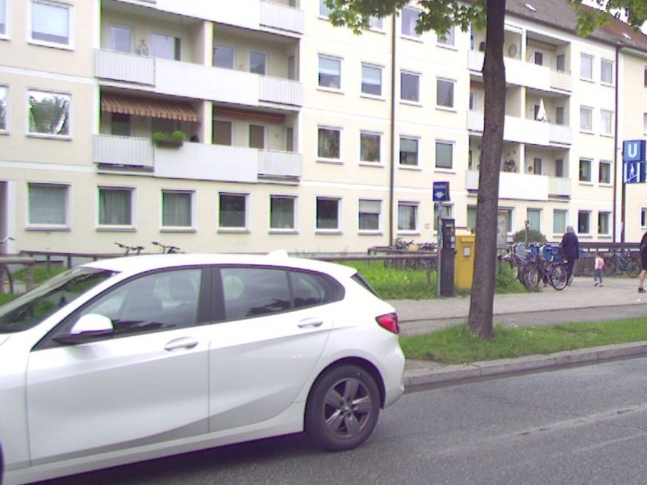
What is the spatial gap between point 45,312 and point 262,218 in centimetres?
2704

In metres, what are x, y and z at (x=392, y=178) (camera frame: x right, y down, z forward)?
(3.18, -2.81, 35.35)

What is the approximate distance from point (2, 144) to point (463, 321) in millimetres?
20525

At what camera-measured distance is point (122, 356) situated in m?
5.05

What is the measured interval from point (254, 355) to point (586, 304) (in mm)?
11392

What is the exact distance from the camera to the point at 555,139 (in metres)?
43.3

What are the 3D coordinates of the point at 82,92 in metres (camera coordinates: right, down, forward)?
(-8.01, -4.94, 28.21)

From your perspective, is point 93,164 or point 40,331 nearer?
point 40,331

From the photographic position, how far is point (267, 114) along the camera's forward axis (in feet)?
109

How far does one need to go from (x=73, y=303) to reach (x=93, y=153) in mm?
24378

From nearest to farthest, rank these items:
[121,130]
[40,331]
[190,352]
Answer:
1. [40,331]
2. [190,352]
3. [121,130]

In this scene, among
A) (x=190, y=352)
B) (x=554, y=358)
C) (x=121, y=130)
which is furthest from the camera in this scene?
(x=121, y=130)

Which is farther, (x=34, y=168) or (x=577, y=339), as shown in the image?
(x=34, y=168)

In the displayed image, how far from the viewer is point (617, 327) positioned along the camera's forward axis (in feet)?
40.0

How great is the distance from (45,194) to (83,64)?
4416 millimetres

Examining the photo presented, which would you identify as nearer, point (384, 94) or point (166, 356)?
point (166, 356)

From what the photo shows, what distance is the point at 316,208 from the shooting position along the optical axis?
33.4 metres

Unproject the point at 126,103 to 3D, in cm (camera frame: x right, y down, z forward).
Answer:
(-687, -478, 2943)

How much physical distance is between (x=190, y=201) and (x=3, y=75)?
288 inches

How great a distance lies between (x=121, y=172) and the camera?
2893 centimetres

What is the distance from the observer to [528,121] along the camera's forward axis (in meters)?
40.2

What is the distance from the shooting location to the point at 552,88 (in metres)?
41.2

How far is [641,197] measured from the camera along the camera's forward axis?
4612 centimetres
